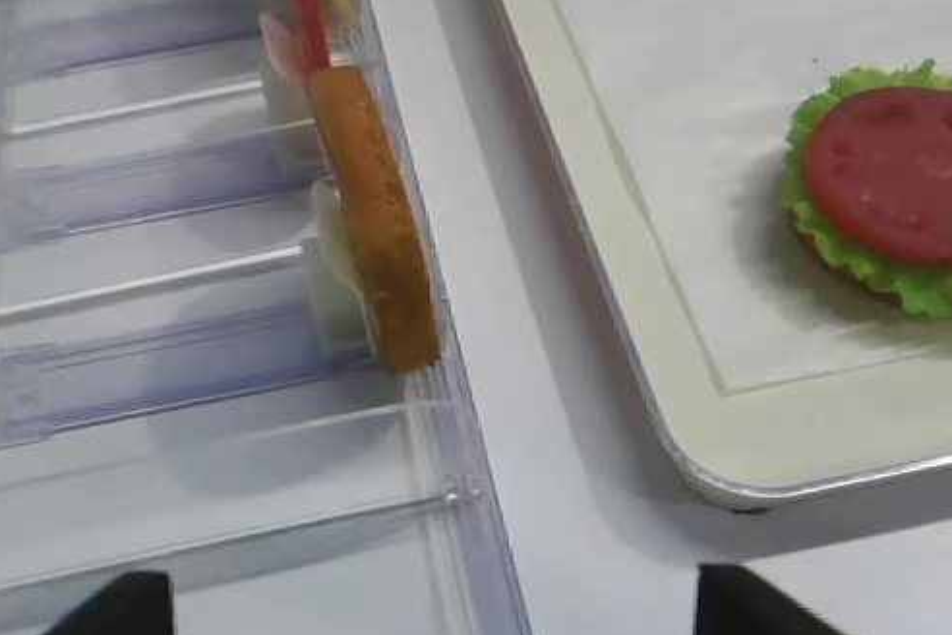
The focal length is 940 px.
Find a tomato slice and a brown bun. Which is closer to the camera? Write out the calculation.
Tomato slice: at (925, 173), depth ≈ 33.3 cm
Brown bun: at (384, 237), depth ≈ 26.3 cm
Depths: 26.3 < 33.3
Closer: brown bun
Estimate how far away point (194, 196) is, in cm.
40.2
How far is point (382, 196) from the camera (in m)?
0.263
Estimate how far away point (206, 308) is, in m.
0.366
